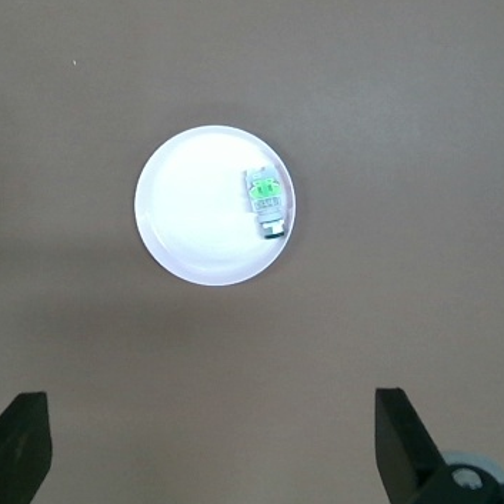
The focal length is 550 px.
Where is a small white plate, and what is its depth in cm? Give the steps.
Location: (193, 210)
Edge pixels: (134, 205), (294, 205)
Apparent span = 294 - 134 = 160 px
Real span ≈ 18.4 cm
Depth = focal length × real span / apparent span = 550 × 18.4 / 160 = 63.2 cm
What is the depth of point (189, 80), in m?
0.646
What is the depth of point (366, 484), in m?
0.672
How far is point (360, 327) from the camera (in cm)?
66.1
